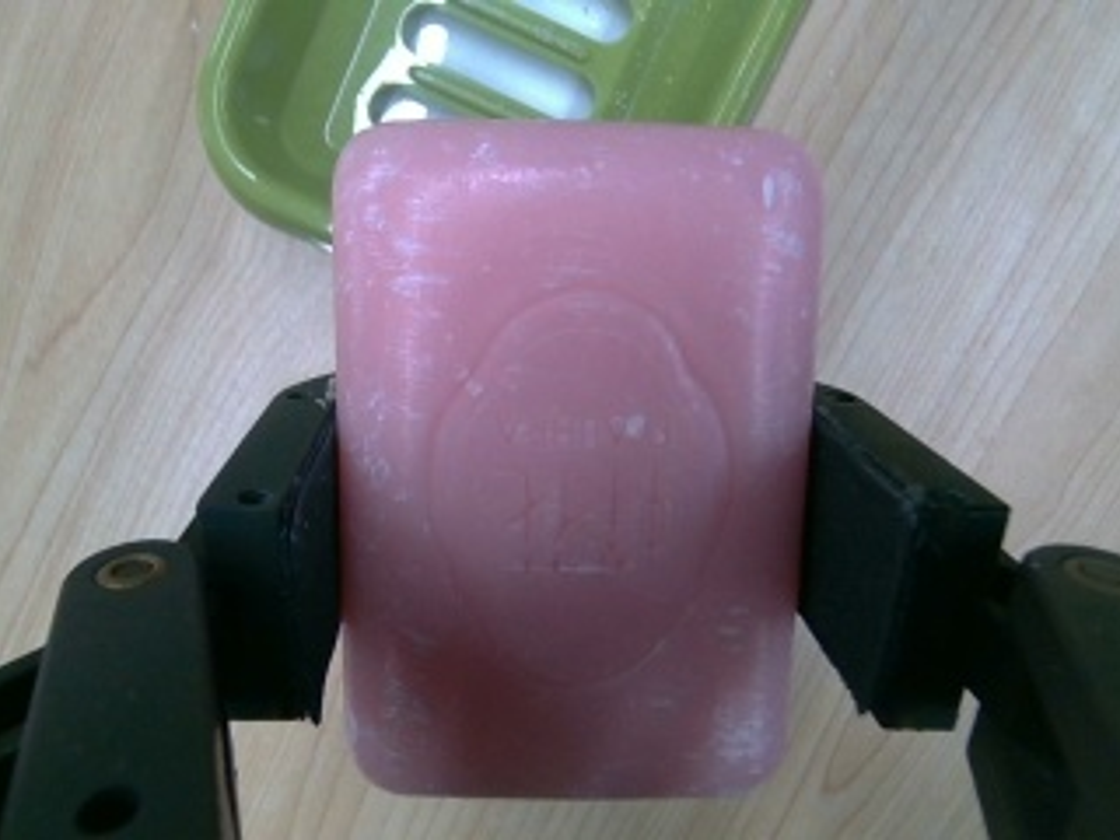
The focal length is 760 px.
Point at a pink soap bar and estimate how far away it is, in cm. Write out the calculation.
Position in the image: (579, 257)
Edges: (577, 124), (577, 796)
Apparent span = 796 - 124 = 672 px
Physical span: about 7.2 cm
Distance from the camera = focal length * physical span / apparent span = 760 * 7.2 / 672 = 8.1 cm
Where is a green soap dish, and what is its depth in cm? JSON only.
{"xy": [327, 68], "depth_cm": 15.4}
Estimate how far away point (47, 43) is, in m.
0.170
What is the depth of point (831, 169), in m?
0.169
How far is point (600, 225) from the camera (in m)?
0.074
